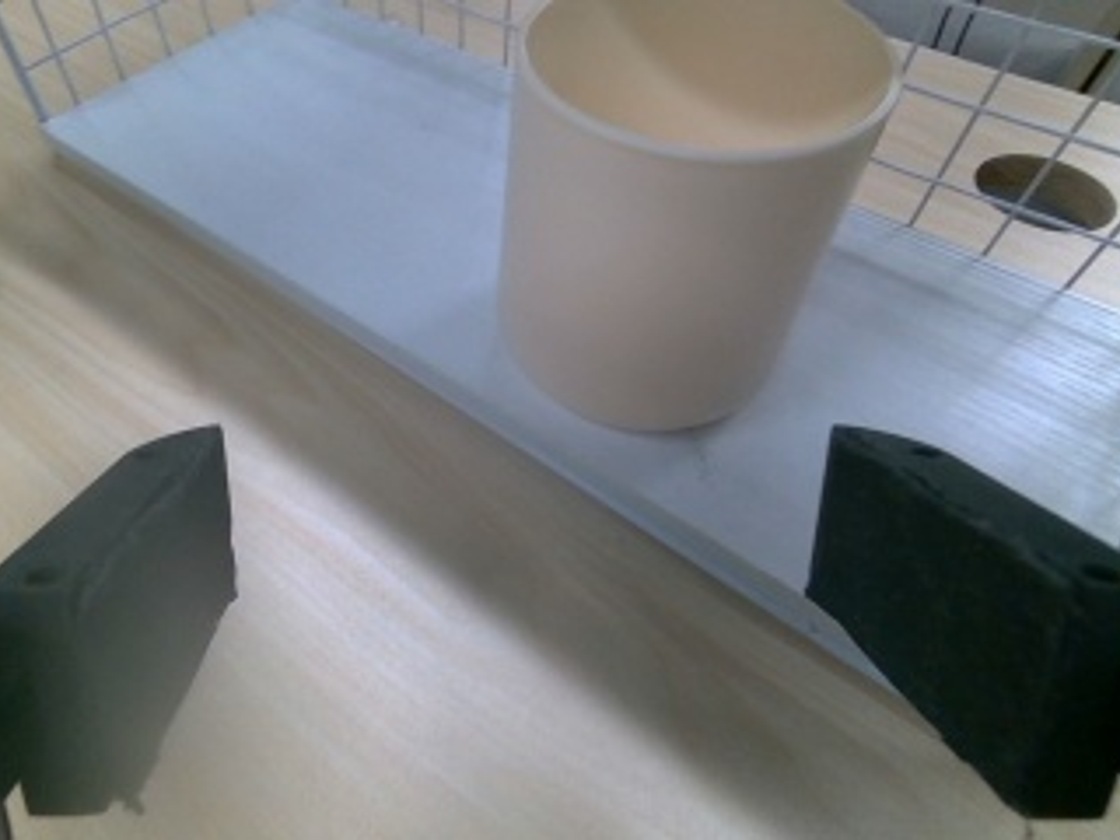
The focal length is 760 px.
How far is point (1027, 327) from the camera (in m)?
0.236
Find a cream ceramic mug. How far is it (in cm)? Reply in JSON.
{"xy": [698, 106], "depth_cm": 20.8}
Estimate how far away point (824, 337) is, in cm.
23.5
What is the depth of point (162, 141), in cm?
30.9
